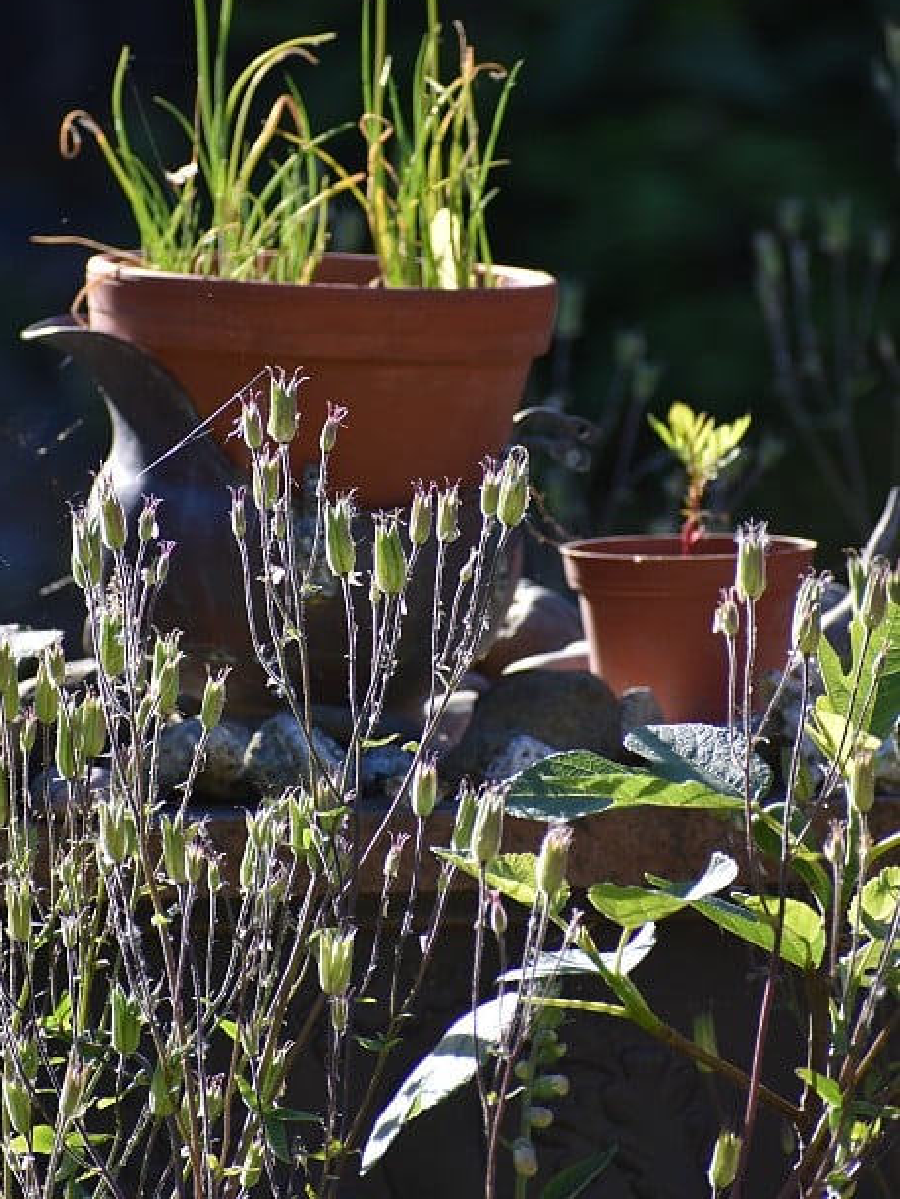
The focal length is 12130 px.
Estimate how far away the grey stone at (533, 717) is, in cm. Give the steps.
Edges: (446, 762), (622, 732)
True size: about 7.2 cm
Apparent size = sqrt((622 - 446)^2 + (762 - 732)^2) = 179 px
Distance = focal length * true size / apparent size = 12130 * 7.2 / 179 = 487.9 cm
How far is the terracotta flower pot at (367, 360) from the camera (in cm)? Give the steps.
Edges: (88, 319), (548, 348)
True size: about 18.7 cm
Apparent size = sqrt((548 - 88)^2 + (348 - 319)^2) = 461 px
Distance = focal length * true size / apparent size = 12130 * 18.7 / 461 = 492.0 cm
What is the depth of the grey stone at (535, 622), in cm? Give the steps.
Edges: (537, 583), (491, 676)
True size: about 4.4 cm
Apparent size = sqrt((537 - 491)^2 + (676 - 583)^2) = 104 px
Distance = focal length * true size / apparent size = 12130 * 4.4 / 104 = 513.2 cm
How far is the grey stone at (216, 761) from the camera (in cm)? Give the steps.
Edges: (158, 759), (244, 759)
True size: about 3.5 cm
Apparent size = 244 - 158 = 86 px
Distance = focal length * true size / apparent size = 12130 * 3.5 / 86 = 493.7 cm
